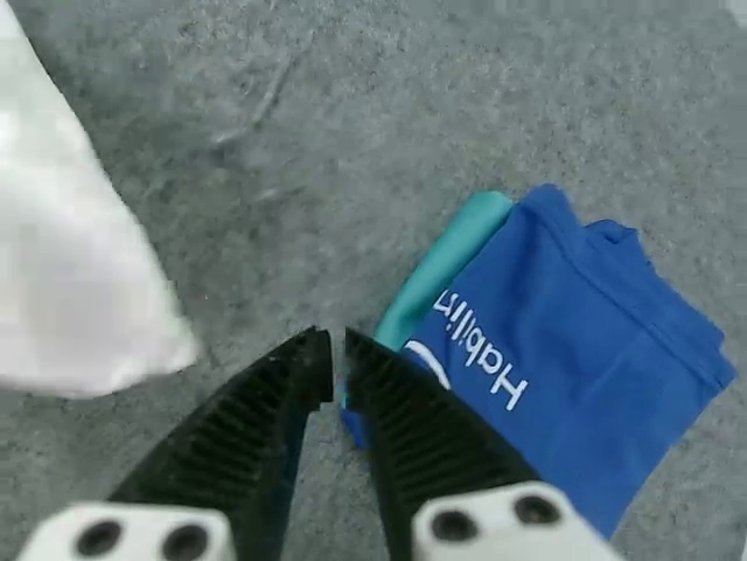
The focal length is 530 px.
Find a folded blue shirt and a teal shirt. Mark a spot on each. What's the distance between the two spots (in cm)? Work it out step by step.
Folded blue shirt: pixel (559, 351), depth ≈ 29.2 cm
Teal shirt: pixel (449, 274), depth ≈ 27.9 cm
Difference in the image plane ≈ 7.5 cm
Depth difference = 29.2 − 27.9 = 1.3 cm
Distance = √(difference in the image plane² + depth difference²) = √(7.5² + 1.3²) = 7.6 cm
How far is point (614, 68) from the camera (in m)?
0.35
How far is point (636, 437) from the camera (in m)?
0.30
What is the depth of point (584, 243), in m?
0.29
